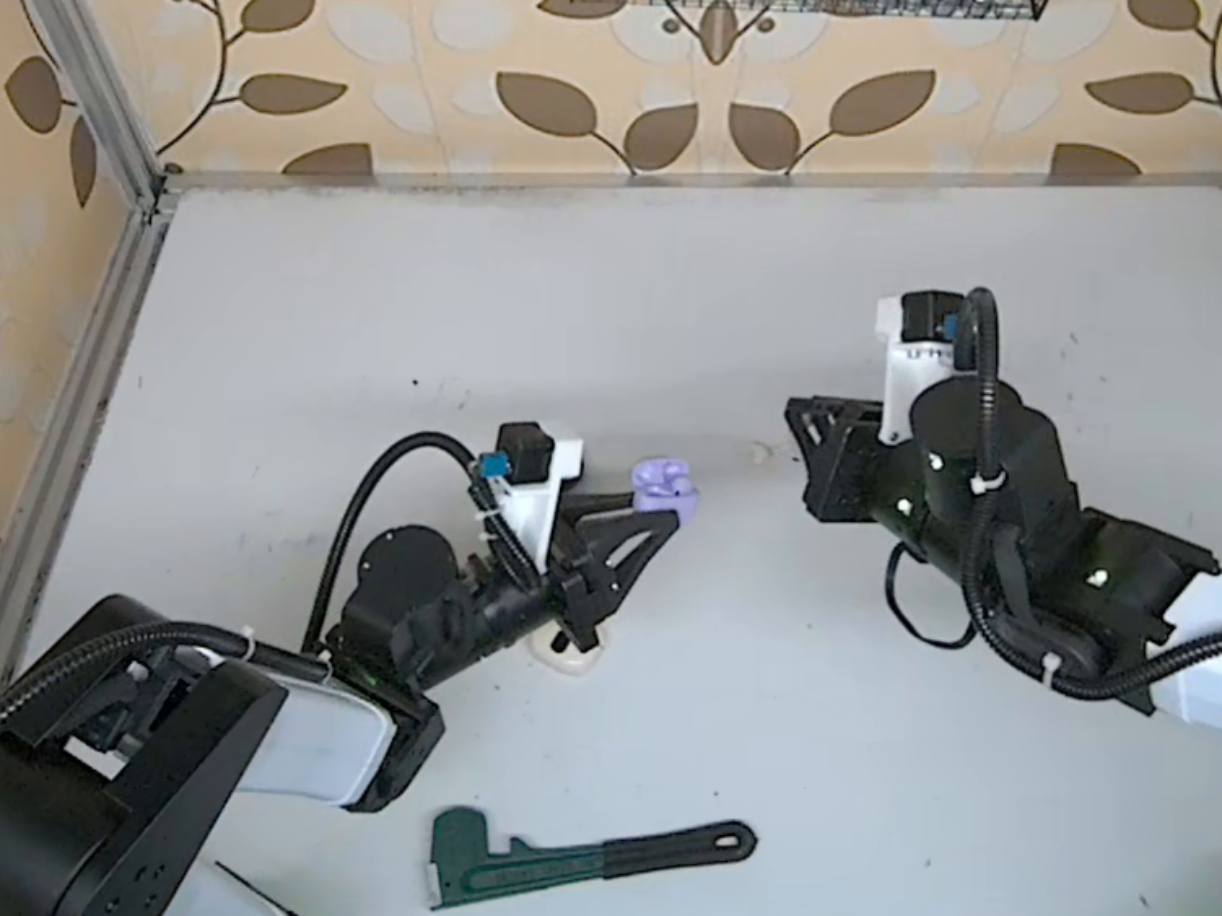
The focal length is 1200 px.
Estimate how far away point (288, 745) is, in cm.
57.7
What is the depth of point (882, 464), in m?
0.690
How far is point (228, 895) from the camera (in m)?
0.592
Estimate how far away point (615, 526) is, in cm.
77.7
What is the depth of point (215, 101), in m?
1.191
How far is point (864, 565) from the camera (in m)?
0.713
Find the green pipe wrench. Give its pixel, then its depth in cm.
(459, 869), 80.0 cm
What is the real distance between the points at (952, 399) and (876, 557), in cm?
14.4
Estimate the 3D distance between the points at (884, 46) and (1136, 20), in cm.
23.0
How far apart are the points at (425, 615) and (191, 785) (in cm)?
22.1
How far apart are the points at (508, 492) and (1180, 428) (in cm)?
63.1
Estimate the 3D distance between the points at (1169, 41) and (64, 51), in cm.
103.3
